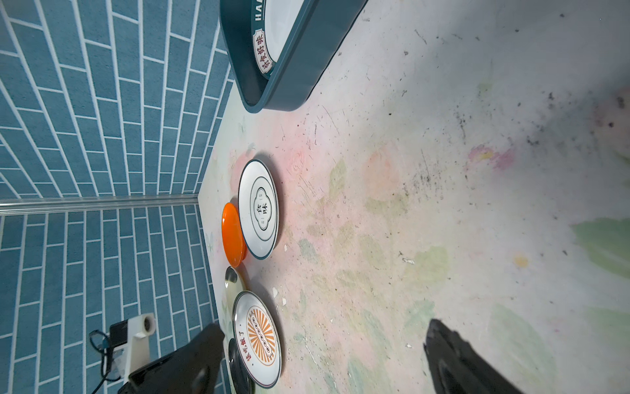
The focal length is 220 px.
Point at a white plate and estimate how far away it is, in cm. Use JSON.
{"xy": [259, 215], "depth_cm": 45.1}
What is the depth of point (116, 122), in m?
0.545
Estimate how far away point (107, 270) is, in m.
0.707
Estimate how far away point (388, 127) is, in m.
0.220
